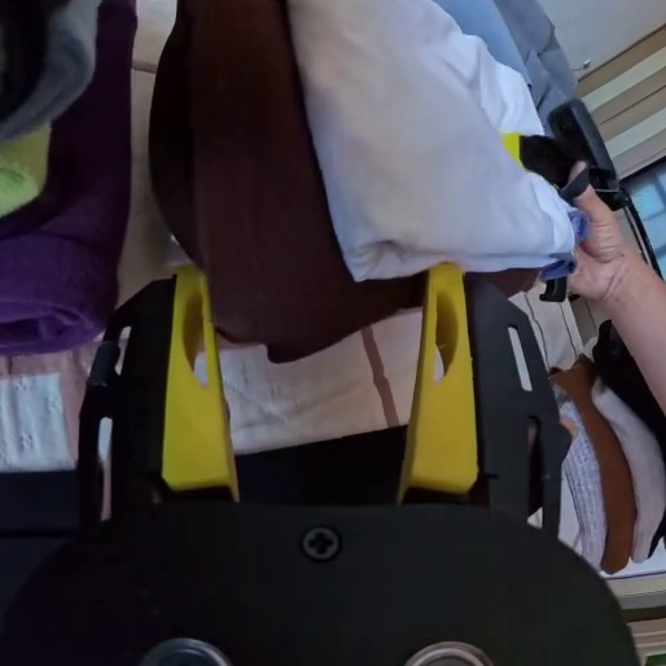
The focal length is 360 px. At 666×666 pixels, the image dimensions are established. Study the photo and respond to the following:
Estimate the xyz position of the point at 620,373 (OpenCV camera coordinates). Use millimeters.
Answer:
(450, 84, 476)

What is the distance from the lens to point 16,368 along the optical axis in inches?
5.58

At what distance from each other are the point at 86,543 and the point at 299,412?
204 millimetres

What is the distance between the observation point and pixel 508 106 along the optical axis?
26.6cm

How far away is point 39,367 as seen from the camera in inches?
5.93

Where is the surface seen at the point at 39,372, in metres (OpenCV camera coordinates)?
(-0.149, 0.027, 0.150)

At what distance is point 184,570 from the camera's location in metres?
0.048

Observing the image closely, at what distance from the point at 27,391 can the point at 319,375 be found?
0.626ft

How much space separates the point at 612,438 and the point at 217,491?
667mm

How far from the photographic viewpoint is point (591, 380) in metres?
0.523

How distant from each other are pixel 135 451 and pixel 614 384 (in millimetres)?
645

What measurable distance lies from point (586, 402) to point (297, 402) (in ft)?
1.729

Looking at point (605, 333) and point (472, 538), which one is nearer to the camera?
point (472, 538)

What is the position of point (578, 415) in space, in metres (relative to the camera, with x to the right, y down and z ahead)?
(0.409, 0.152, 0.532)

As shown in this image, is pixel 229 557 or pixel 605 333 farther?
pixel 605 333

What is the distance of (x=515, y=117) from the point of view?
0.268 m

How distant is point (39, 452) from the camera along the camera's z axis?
14.1cm

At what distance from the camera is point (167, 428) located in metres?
0.072

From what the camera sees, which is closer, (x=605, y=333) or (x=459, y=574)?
(x=459, y=574)

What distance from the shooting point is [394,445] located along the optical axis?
29.4 cm

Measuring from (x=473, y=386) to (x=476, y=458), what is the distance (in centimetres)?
1.8
